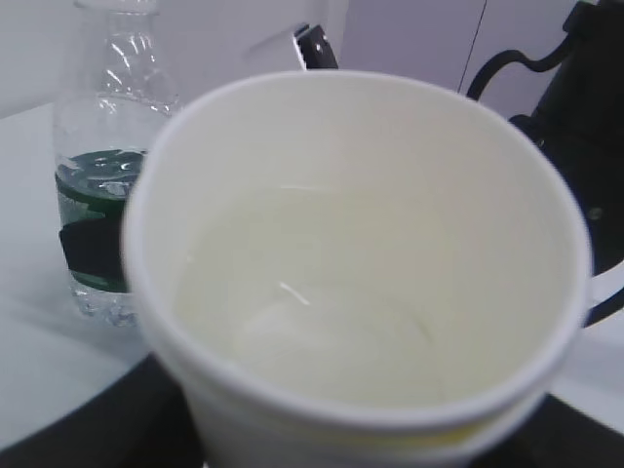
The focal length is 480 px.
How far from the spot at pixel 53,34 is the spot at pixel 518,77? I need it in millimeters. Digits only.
917
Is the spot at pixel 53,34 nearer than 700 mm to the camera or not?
Yes.
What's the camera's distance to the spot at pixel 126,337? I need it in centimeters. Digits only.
23.7
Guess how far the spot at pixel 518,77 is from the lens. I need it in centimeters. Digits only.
104.1
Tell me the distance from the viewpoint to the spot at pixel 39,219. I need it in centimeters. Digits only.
30.2
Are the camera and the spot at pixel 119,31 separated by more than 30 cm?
No.
